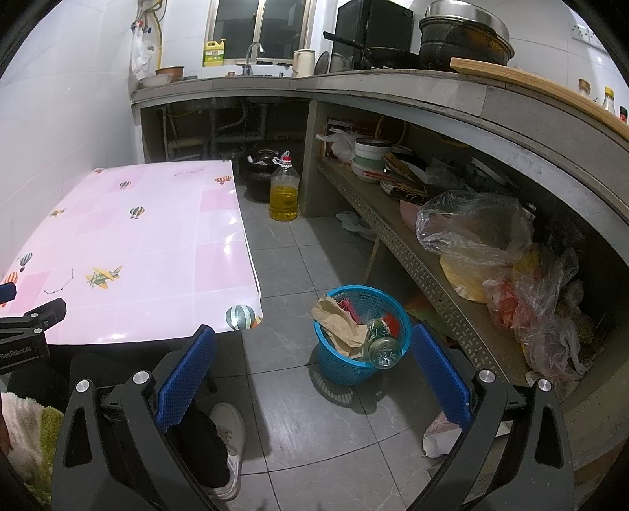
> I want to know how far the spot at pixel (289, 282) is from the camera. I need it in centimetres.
96.5 cm
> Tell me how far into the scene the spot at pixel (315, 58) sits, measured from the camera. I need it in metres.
1.338 m
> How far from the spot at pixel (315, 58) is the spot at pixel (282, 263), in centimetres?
154.6 cm
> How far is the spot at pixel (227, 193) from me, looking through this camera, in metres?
0.461 m
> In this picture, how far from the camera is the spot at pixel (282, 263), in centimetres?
105.4 cm
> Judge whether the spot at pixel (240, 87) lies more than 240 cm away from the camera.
nope
